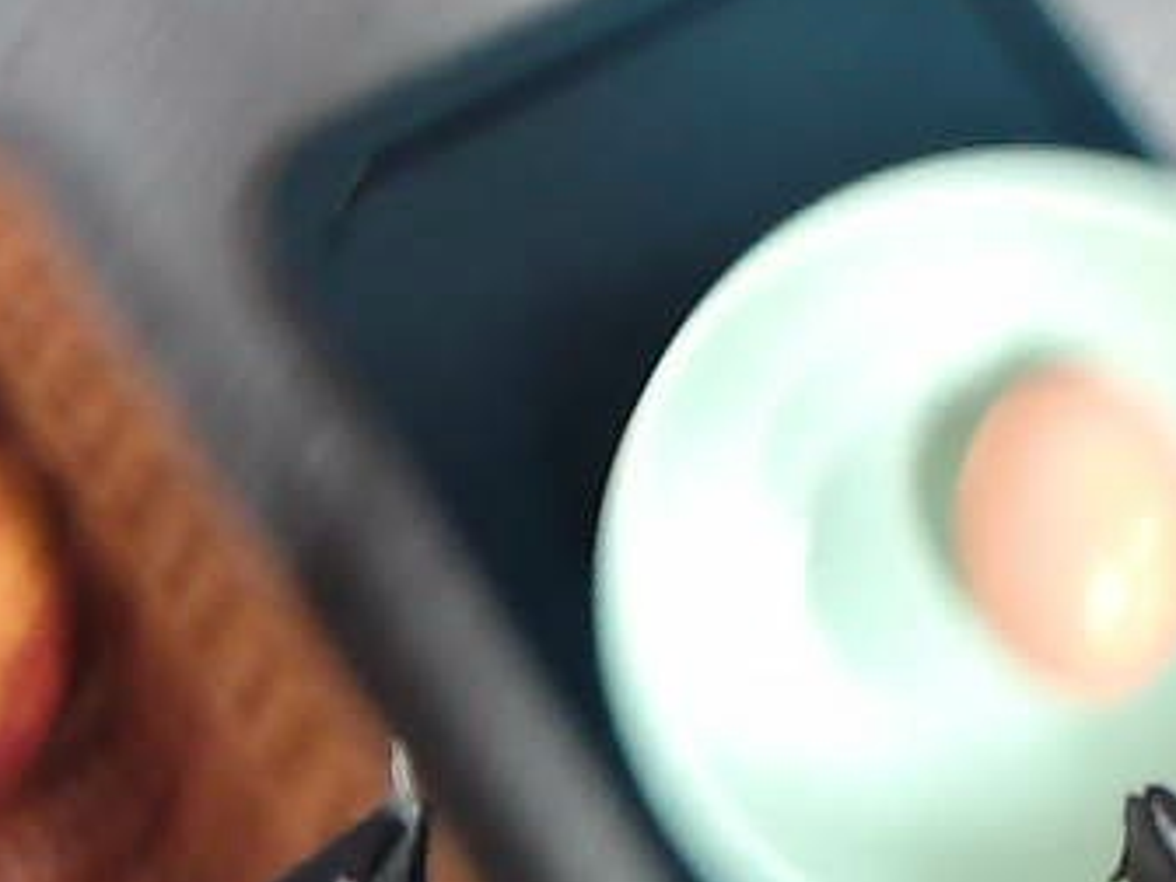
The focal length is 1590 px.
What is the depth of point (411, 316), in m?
0.31
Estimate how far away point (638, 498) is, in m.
0.25
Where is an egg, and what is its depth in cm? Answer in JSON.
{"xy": [1079, 505], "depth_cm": 27.4}
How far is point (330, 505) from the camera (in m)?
0.30
